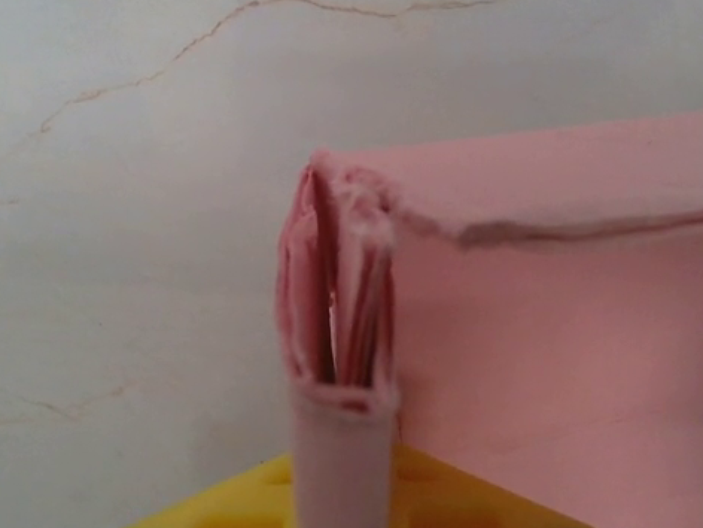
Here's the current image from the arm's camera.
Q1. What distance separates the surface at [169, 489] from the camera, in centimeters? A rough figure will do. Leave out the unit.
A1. 12

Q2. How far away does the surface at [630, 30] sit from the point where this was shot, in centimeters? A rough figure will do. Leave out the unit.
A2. 17

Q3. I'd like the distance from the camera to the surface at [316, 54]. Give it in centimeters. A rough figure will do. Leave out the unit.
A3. 15

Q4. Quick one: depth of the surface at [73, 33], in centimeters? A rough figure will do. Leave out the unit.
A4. 15

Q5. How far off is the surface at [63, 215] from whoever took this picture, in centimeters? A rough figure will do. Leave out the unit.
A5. 13

